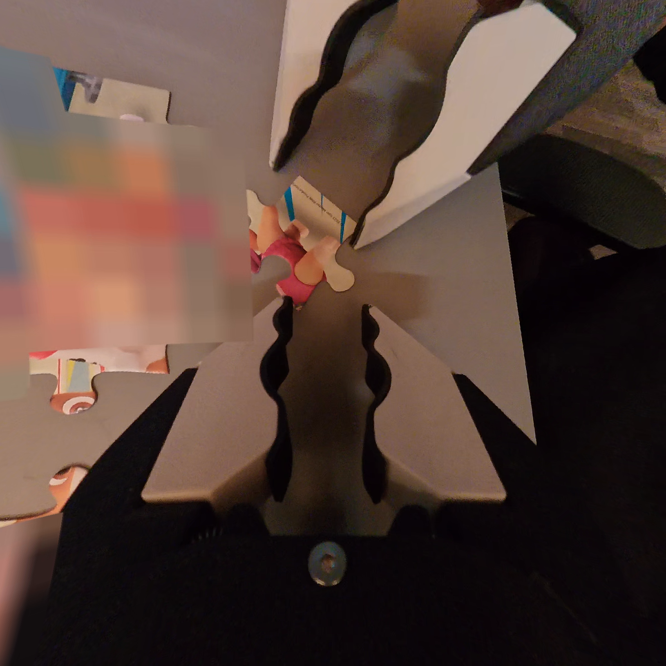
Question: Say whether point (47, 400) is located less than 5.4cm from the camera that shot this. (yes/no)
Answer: no

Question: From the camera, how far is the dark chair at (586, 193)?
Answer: 32.0cm

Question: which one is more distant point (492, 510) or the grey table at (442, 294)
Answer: the grey table at (442, 294)

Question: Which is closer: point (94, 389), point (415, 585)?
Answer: point (415, 585)

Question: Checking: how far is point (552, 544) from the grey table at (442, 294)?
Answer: 14.0cm

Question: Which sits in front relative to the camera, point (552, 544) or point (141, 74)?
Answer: point (552, 544)

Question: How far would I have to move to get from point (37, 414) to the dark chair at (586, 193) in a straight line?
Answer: 43.6cm

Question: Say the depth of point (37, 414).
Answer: 11.8cm

